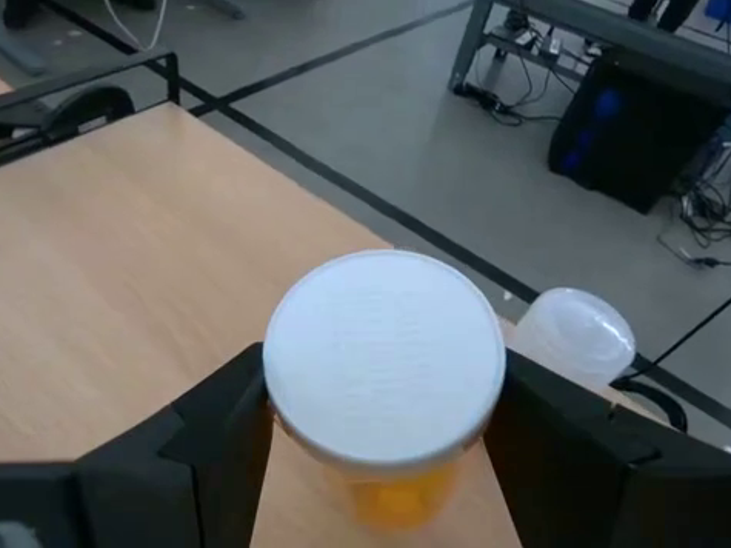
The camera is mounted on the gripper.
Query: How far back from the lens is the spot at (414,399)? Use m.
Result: Approximately 0.09 m.
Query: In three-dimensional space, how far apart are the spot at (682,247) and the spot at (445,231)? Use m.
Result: Close to 0.97 m.
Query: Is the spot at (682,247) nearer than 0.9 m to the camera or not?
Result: No
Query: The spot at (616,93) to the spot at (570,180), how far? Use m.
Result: It's about 0.38 m.
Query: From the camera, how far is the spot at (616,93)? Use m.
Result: 1.98 m or so.
